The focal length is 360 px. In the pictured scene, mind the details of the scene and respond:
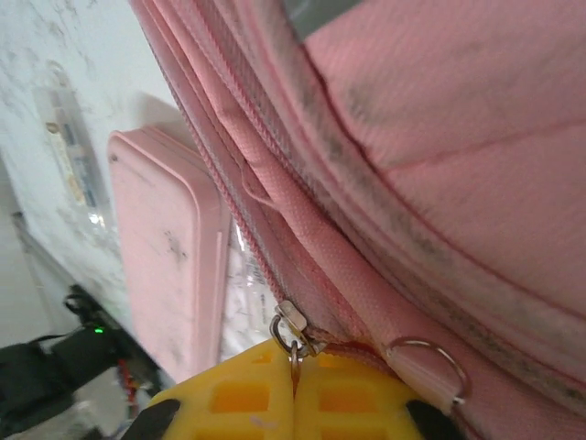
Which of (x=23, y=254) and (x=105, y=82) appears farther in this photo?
(x=23, y=254)

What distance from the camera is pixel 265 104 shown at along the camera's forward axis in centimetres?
10.1

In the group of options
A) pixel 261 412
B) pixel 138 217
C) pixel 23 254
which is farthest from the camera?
pixel 23 254

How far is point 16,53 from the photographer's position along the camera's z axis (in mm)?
329

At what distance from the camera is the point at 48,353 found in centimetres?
40.8

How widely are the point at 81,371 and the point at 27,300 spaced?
0.378 meters

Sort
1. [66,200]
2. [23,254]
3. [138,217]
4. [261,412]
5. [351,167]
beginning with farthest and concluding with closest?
[23,254] → [66,200] → [138,217] → [351,167] → [261,412]

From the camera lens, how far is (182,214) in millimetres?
189

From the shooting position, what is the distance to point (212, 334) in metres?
0.261

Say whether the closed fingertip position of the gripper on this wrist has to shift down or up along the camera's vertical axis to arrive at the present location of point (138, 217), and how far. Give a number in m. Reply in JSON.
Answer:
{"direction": "up", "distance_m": 0.039}

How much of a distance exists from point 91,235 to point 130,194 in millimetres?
205

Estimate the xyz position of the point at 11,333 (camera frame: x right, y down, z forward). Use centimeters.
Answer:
(-54.0, 21.2, 68.7)

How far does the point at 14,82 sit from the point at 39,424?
1.166 feet

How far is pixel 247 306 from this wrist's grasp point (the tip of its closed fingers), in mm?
149

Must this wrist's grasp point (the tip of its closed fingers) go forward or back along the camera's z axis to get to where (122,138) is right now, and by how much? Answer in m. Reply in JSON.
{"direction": "forward", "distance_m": 0.113}

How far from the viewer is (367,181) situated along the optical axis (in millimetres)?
90

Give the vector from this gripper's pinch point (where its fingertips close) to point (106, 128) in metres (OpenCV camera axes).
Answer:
(-0.141, -0.106, 0.177)

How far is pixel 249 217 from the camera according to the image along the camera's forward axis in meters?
0.108

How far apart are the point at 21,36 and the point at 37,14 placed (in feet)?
0.163

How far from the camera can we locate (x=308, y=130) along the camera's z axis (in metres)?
0.094

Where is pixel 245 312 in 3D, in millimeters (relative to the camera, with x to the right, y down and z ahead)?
(-32, 60, 241)

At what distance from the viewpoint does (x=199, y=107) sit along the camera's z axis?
123 millimetres

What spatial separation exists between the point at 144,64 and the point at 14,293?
0.663m

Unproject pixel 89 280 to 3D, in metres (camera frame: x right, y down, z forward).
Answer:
(-0.258, 0.072, 0.455)

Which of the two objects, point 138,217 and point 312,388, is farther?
point 138,217

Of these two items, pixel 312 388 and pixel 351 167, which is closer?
pixel 312 388

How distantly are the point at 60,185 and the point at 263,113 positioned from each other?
0.374 m
